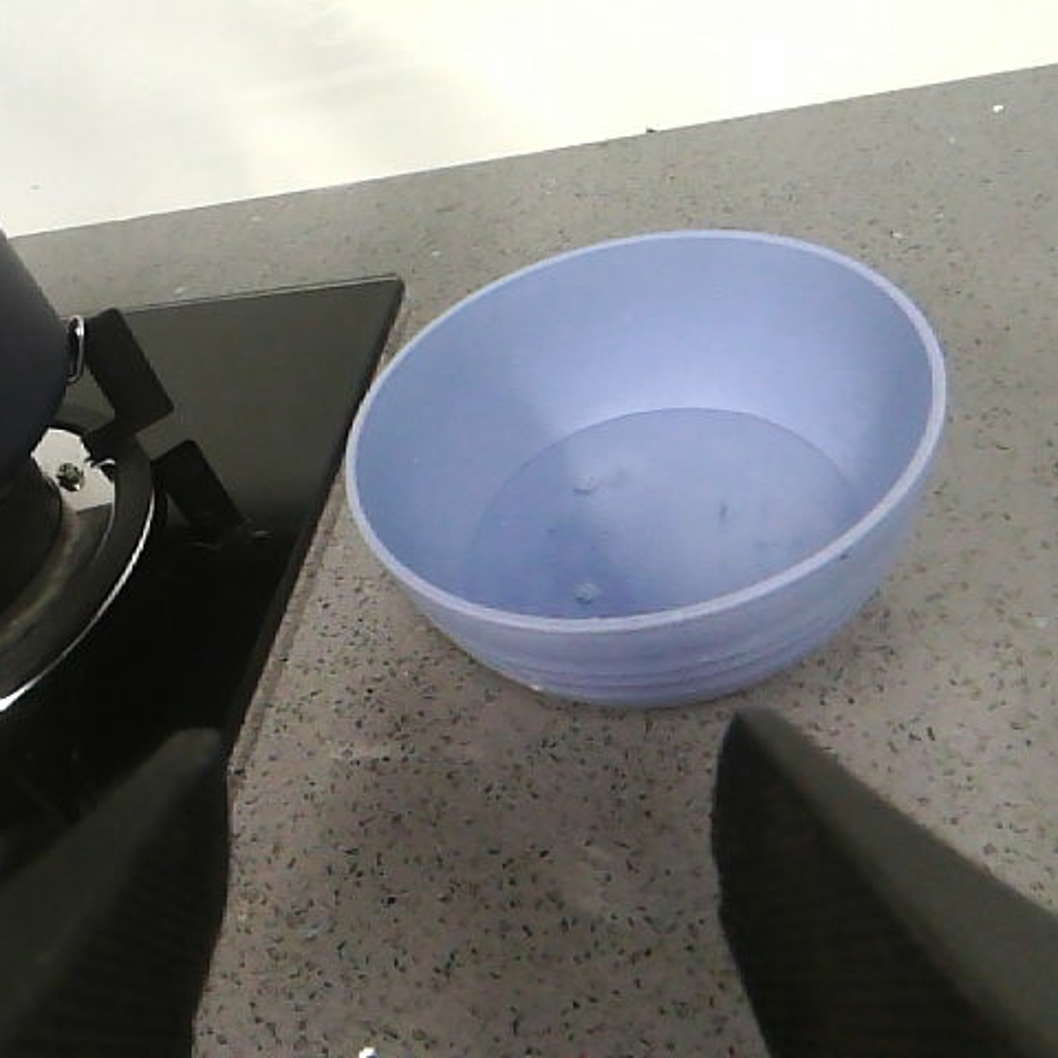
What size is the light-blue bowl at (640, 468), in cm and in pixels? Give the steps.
True size ~ 13.8 cm
Edge pixels: (349, 468), (929, 468)
Size in the image = 929 - 349 = 580 px
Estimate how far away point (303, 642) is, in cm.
34.1
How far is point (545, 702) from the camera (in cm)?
30.0
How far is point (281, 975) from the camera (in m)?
0.264
